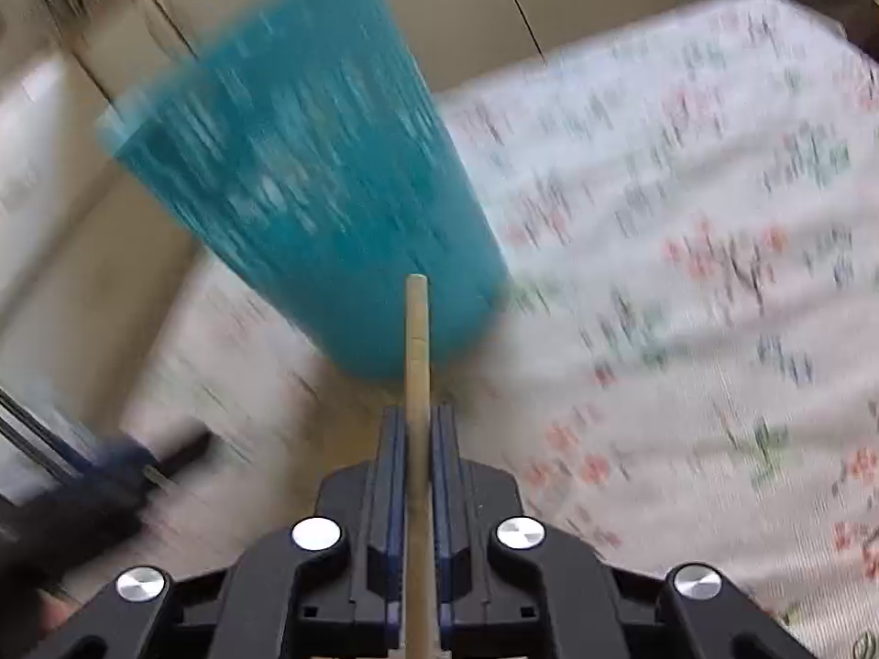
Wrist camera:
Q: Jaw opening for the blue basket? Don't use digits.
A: four inches
